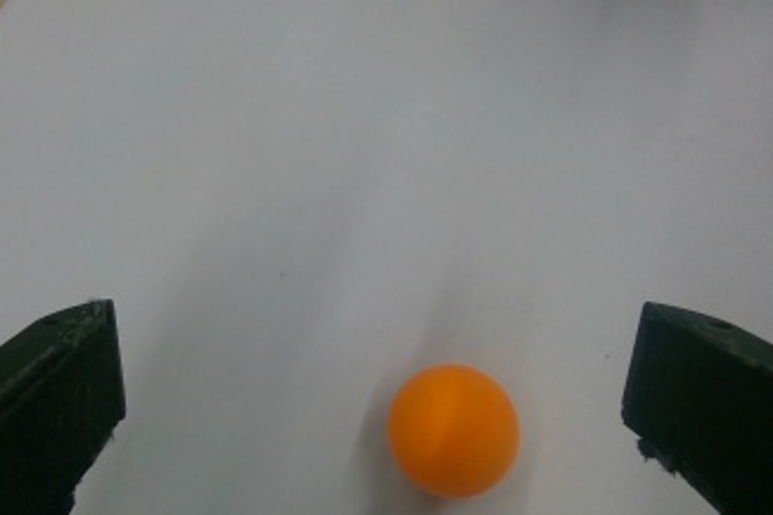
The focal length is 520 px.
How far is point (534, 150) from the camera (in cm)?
22.2
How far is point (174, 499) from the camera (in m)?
0.190
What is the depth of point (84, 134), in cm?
26.9
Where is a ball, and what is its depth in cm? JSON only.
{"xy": [451, 430], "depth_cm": 14.8}
